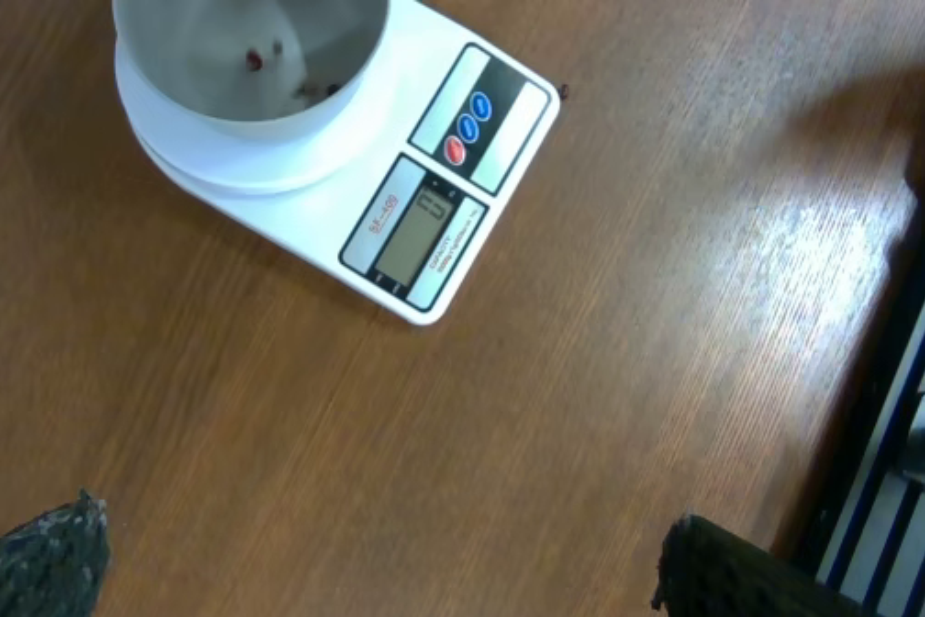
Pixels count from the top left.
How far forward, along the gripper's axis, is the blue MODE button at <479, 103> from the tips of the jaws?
Around 10.7 in forward.
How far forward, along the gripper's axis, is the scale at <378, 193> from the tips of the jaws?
Around 9.5 in forward.
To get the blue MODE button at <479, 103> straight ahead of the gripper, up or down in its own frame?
Go up.
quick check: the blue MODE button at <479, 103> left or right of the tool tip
Pretty sure it's right.
